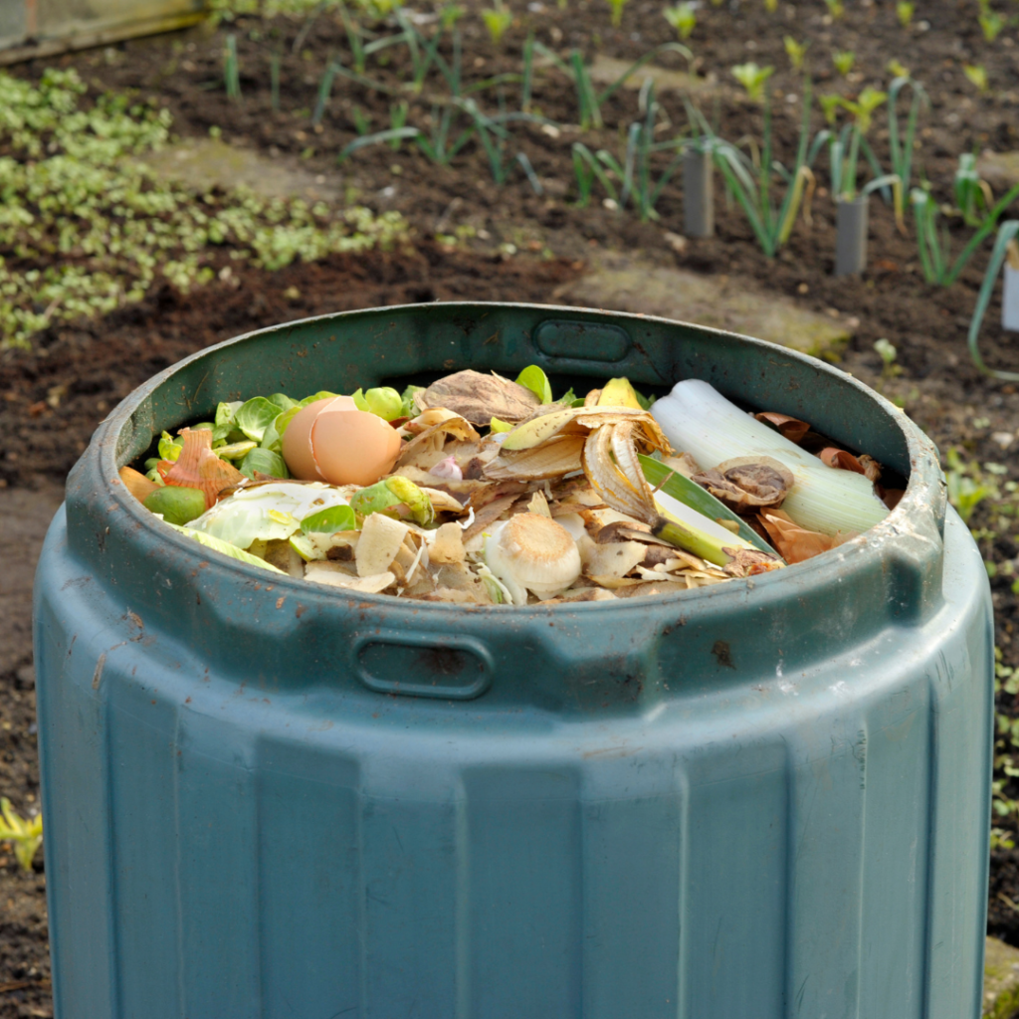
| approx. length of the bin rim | 0.42 metres |
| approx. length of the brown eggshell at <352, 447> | 0.06 metres |
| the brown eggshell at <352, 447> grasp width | 0.04 metres |
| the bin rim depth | 0.88 metres |
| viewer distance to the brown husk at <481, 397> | 1.14 metres |
